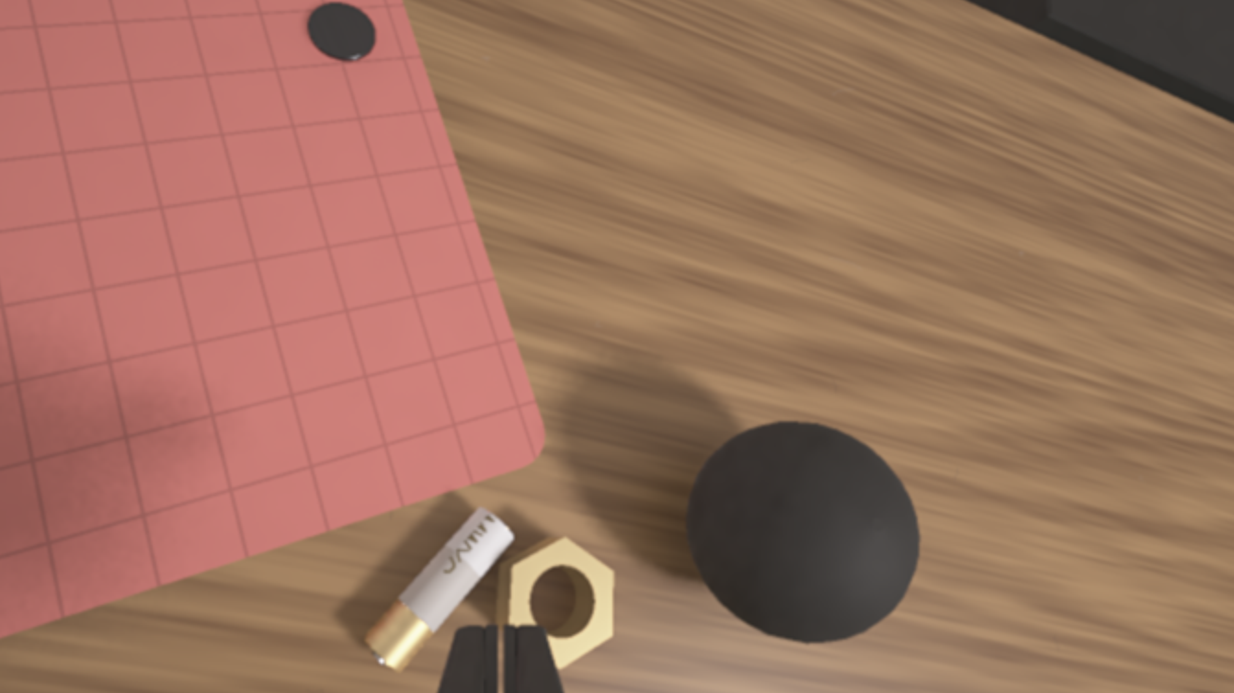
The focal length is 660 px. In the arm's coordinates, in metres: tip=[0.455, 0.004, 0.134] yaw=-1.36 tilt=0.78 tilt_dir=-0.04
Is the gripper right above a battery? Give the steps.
Battery: pixel (438, 590)
Going straight down, the gripper lands at: (443, 603)
Offset right in the image ≈ -0.001 m
Offset up in the image ≈ 0.003 m
Image right, in the arm's axes = (cos(yaw), sin(yaw)) = (cos(-1.36), sin(-1.36)) = (0.209, -0.978)
Image up, in the arm's axes = (-sin(yaw), cos(yaw)) = (0.978, 0.209)
Move = offset right * image right + offset up * image up = -0.001 * (0.209, -0.978) + 0.003 * (0.978, 0.209) = (0.003, 0.002) m
New position = tip + move = (0.455, 0.004) + (0.003, 0.002) = (0.458, 0.006) m
Distance to move = sqrt(0.003^2 + 0.002^2) = 0.004 m
Lined up (within 0.02 m)? 0.004 < 0.02, so yes
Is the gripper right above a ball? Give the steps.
Ball: pixel (802, 532)
Going straight down, the gripper lands at: (443, 603)
Offset right in the image ≈ 0.088 m
Offset up in the image ≈ 0.018 m
Image right, in the arm's axes = (cos(yaw), sin(yaw)) = (cos(-1.36), sin(-1.36)) = (0.209, -0.978)
Image up, in the arm's axes = (-sin(yaw), cos(yaw)) = (0.978, 0.209)
Move = offset right * image right + offset up * image up = 0.088 * (0.209, -0.978) + 0.018 * (0.978, 0.209) = (0.036, -0.082) m
New position = tip + move = (0.455, 0.004) + (0.036, -0.082) = (0.491, -0.078) m
Distance to move = sqrt(0.036^2 + (-0.082)^2) = 0.090 m
Lined up (within 0.02 m)? 0.090 >= 0.02, so no
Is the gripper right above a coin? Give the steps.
Coin: pixel (341, 32)
Going straight down, the gripper lands at: (443, 603)
Offset right in the image ≈ -0.040 m
Offset up in the image ≈ 0.198 m
Image right, in the arm's axes = (cos(yaw), sin(yaw)) = (cos(-1.36), sin(-1.36)) = (0.209, -0.978)
Image up, in the arm's axes = (-sin(yaw), cos(yaw)) = (0.978, 0.209)
Move = offset right * image right + offset up * image up = -0.040 * (0.209, -0.978) + 0.198 * (0.978, 0.209) = (0.185, 0.081) m
New position = tip + move = (0.455, 0.004) + (0.185, 0.081) = (0.640, 0.085) m
Distance to move = sqrt(0.185^2 + 0.081^2) = 0.202 m
Lined up (within 0.02 m)? 0.202 >= 0.02, so no
